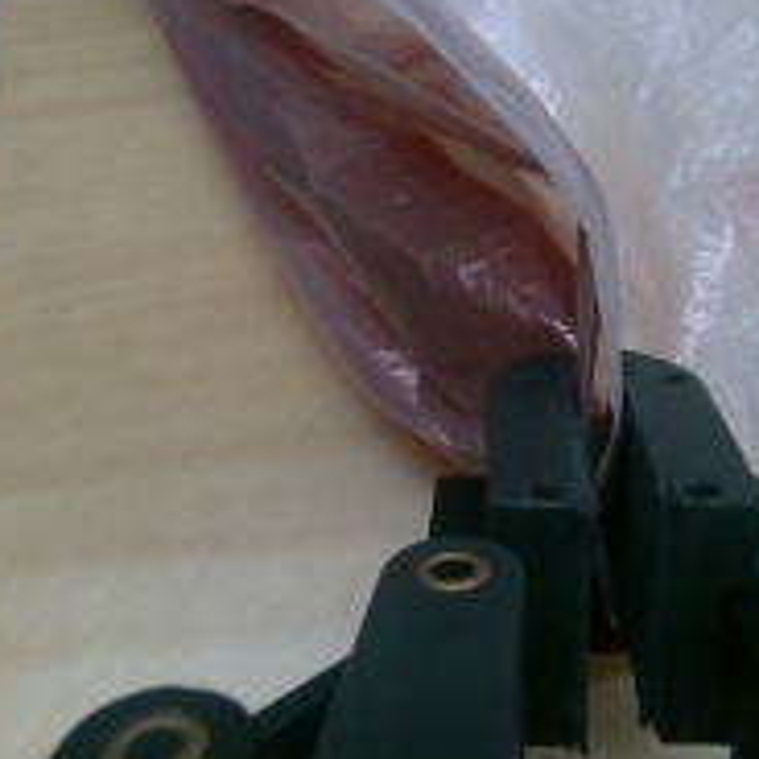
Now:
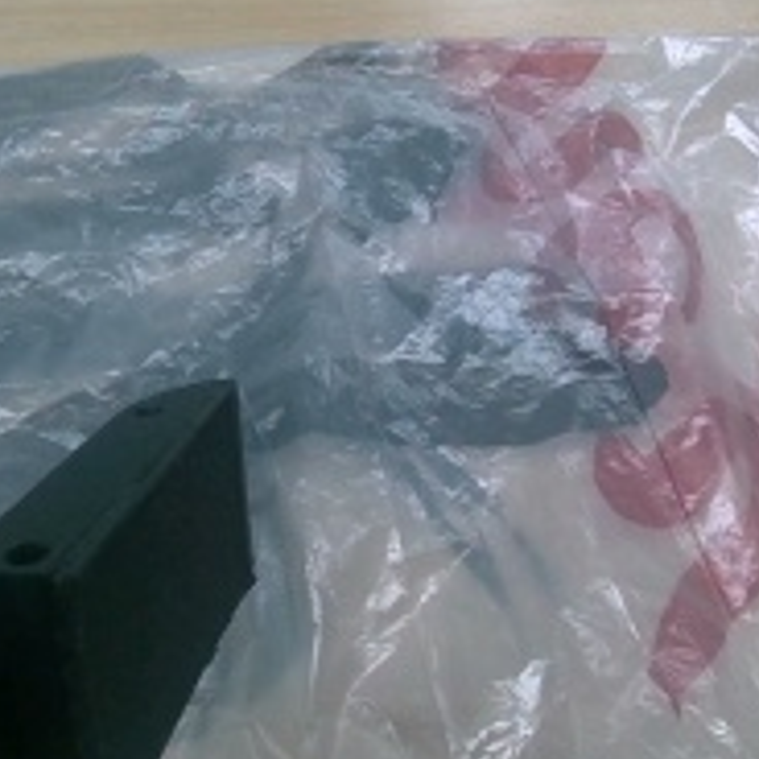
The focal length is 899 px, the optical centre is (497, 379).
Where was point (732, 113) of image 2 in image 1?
out of view
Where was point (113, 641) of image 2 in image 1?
on the gripper
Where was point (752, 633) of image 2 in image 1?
out of view
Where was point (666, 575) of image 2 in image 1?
out of view
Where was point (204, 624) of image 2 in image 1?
on the gripper
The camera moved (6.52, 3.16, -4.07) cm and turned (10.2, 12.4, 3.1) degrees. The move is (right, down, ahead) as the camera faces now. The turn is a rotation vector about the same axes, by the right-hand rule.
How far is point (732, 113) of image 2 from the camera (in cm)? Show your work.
In image 1: out of view, so can't triangulate
Depth by eye ≈ 24.9 cm
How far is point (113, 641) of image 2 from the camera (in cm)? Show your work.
In image 1: it moves with the camera, so can't triangulate
Depth by eye ≈ 6.8 cm
